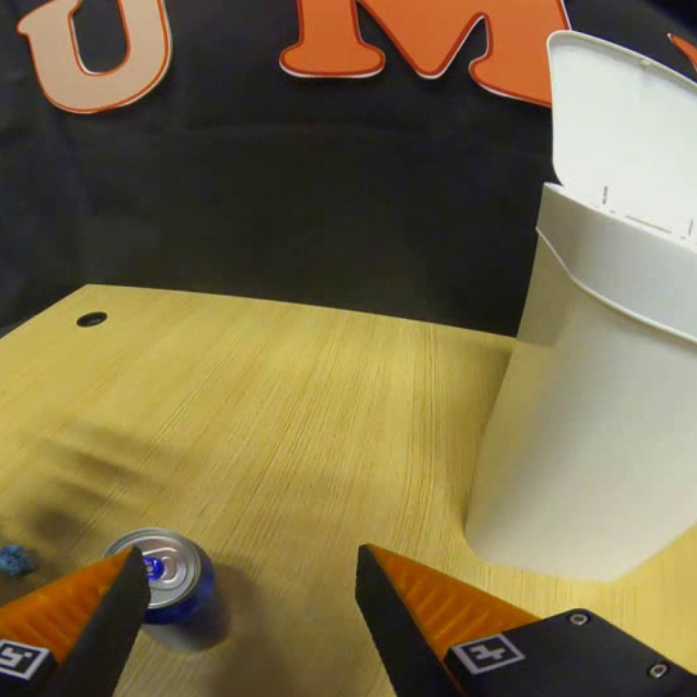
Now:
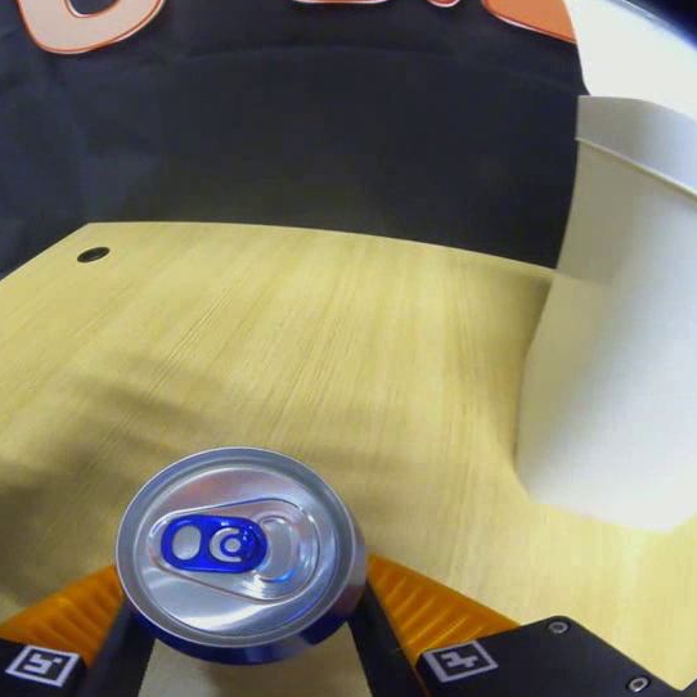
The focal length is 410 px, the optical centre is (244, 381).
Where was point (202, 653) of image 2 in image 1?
[159, 619]
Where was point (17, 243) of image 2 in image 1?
[16, 310]
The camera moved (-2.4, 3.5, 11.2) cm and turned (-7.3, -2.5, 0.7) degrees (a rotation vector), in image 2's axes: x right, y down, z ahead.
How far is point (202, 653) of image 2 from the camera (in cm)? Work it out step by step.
Match in image 1: (159, 619)
Lens distortion: too large to triangulate
Depth by eye ≈ 8.9 cm
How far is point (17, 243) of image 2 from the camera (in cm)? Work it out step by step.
Match in image 1: (16, 310)
Lens distortion: too large to triangulate
Depth by eye ≈ 67.8 cm
